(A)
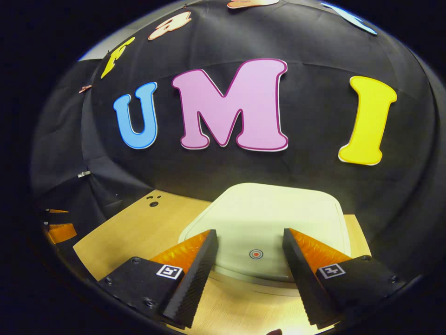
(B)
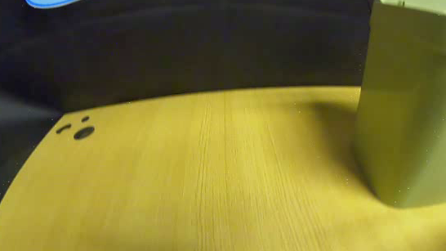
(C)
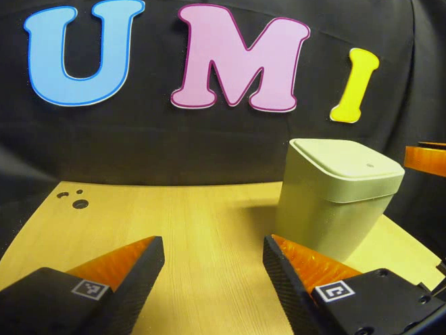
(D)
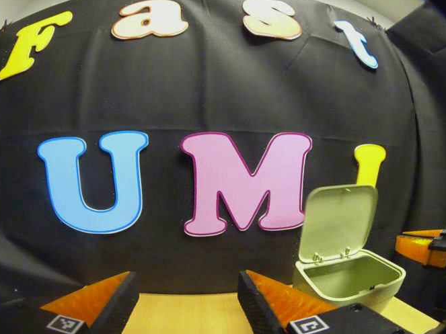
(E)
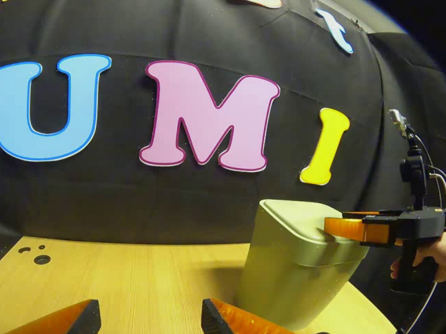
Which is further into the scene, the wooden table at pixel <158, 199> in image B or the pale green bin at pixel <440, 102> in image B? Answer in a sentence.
Of the two, the wooden table at pixel <158, 199> in image B and the pale green bin at pixel <440, 102> in image B, the farther is the wooden table.

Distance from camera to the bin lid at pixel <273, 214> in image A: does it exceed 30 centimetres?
No

